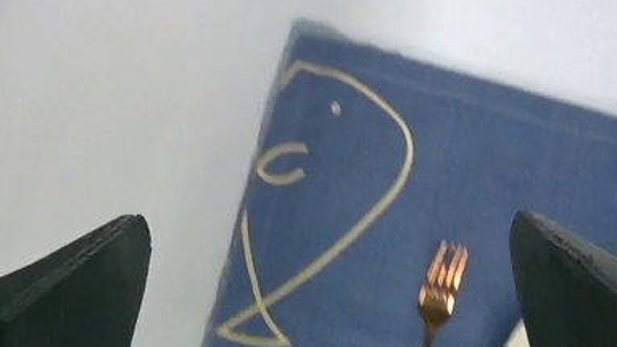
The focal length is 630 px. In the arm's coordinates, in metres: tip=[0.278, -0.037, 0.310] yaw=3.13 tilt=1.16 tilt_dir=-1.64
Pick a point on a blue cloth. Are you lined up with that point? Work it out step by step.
Blue cloth: at (392, 155)
Going straight down, the gripper lands at: (277, 297)
Gap right in the image ≈ 0.082 m
Gap up in the image ≈ 0.102 m
Image right, in the arm's axes = (cos(yaw), sin(yaw)) = (cos(3.13), sin(3.13)) = (-1.000, 0.012)
Image up, in the arm's axes = (-sin(yaw), cos(yaw)) = (-0.012, -1.000)
Move = gap right · image right + gap up · image up = 0.082 · (-1.000, 0.012) + 0.102 · (-0.012, -1.000) = (-0.083, -0.101) m
Target = tip + move = (0.278, -0.037) + (-0.083, -0.101) = (0.195, -0.138) m
Length of the move = √((-0.083)² + (-0.101)²) = 0.131 m
Lined up (within 0.02 m)? 0.131 ≥ 0.02, so no
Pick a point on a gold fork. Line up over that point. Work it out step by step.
Gold fork: at (438, 292)
Going straight down, the gripper lands at: (277, 297)
Gap right in the image ≈ 0.113 m
Gap up in the image ≈ 0.004 m
Image right, in the arm's axes = (cos(yaw), sin(yaw)) = (cos(3.13), sin(3.13)) = (-1.000, 0.012)
Image up, in the arm's axes = (-sin(yaw), cos(yaw)) = (-0.012, -1.000)
Move = gap right · image right + gap up · image up = 0.113 · (-1.000, 0.012) + 0.004 · (-0.012, -1.000) = (-0.113, -0.003) m
Target = tip + move = (0.278, -0.037) + (-0.113, -0.003) = (0.165, -0.040) m
Length of the move = √((-0.113)² + (-0.003)²) = 0.113 m
Lined up before the move (within 0.02 m)? 0.113 ≥ 0.02, so no
